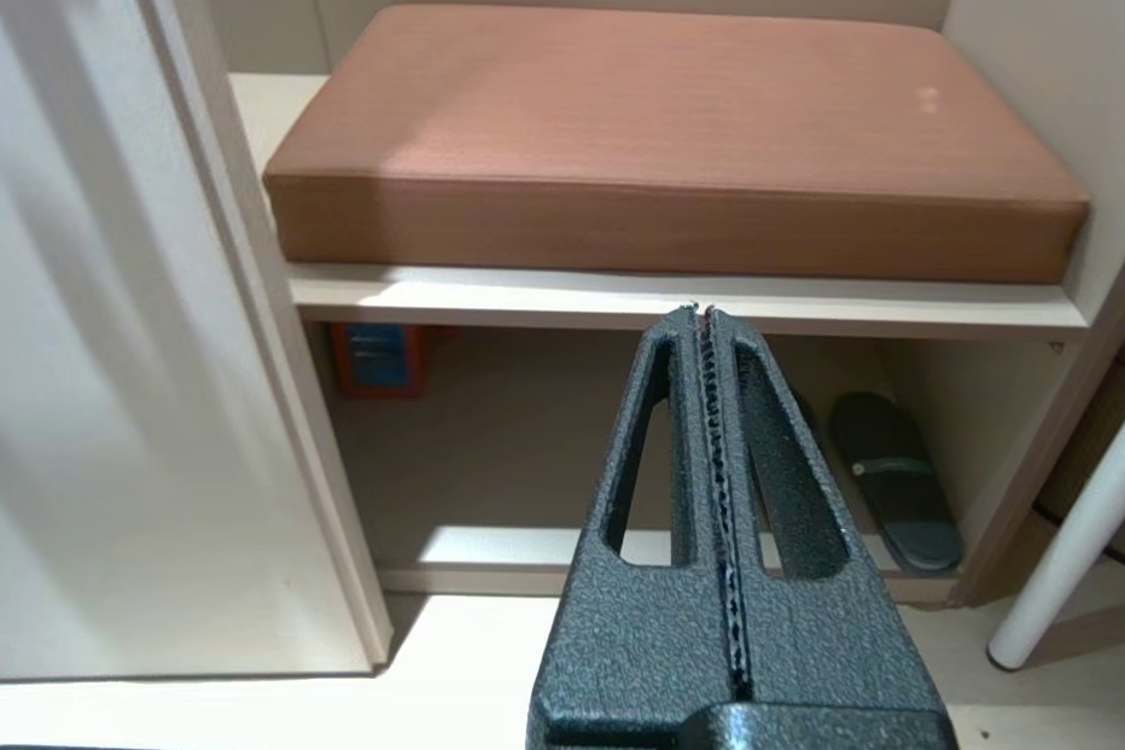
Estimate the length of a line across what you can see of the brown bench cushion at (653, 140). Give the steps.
True size ≈ 64.4 cm
Edge pixels: (291, 130), (1049, 153)
Size in pixels = √((1049 - 291)² + (153 - 130)²) = 758 px
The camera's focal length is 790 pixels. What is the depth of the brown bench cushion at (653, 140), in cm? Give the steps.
Distance from the camera = focal length × true size / size in pixels = 790 × 64.4 / 758 = 67.1 cm
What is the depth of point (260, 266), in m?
0.512
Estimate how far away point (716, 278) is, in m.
0.665
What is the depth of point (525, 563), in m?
0.864
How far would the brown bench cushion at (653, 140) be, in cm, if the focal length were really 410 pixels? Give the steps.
Distance from the camera = focal length × true size / size in pixels = 410 × 64.4 / 758 = 34.8 cm
